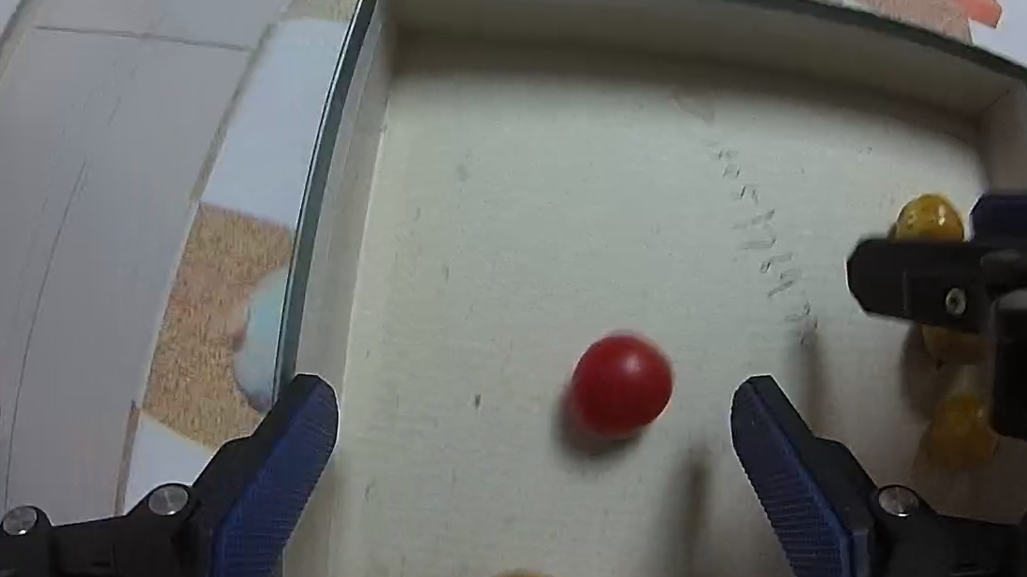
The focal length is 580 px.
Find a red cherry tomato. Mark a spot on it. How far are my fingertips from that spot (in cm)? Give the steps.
Where the fingertips would meet: at (532, 374), depth ≈ 13.1 cm
Red cherry tomato: at (623, 378), depth ≈ 11.8 cm
Forward = object depth − fingertip depth = 11.8 − 13.1 = -1.3 cm
Right of the fingertips ≈ 1.9 cm
Down from the fingertips ≈ -0.2 cm
Straight-line distance = √(forward² + right² + down²) = √((-1.3)² + 1.9² + (-0.2)²) = 2.3 cm
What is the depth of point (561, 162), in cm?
15.2
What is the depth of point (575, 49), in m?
0.161
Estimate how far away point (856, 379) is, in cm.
13.7
